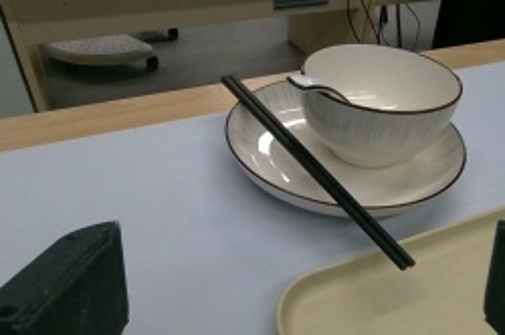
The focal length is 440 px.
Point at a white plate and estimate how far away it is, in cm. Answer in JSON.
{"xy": [390, 188], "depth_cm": 32.4}
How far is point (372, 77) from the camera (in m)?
0.362
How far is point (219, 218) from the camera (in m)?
0.304
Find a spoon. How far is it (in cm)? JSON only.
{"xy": [310, 83], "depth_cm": 26.8}
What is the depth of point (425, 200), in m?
0.280
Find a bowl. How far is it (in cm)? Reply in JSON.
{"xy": [400, 89], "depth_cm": 35.6}
